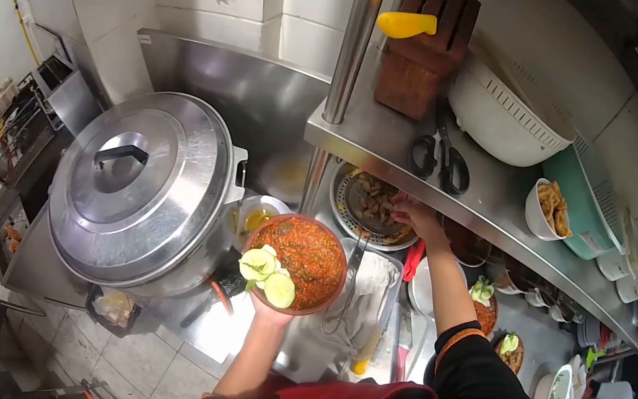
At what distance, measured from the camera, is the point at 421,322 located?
0.561m

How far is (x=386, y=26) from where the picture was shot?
0.131 m

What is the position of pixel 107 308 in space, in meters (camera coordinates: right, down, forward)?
(-0.929, 0.495, 0.782)

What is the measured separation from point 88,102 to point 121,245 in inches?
19.56

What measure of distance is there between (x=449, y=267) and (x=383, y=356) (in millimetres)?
264

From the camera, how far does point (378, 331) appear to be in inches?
20.32

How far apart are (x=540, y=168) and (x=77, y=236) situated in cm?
89.6

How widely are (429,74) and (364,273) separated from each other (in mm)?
400

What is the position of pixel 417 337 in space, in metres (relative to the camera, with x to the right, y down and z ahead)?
(0.243, 0.336, 0.534)

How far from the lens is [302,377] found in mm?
449

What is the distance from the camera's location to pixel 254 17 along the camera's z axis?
0.430 m

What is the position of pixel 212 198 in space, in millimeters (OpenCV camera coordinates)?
(-199, -1, 458)

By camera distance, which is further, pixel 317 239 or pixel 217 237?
pixel 217 237

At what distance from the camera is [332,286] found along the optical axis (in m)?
0.403

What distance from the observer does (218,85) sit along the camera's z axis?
0.646m

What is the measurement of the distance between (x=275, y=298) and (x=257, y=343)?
99mm

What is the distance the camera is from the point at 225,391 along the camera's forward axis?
31.7 cm

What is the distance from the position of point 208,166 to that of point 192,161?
3.6 cm

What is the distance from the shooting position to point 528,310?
2.040 feet
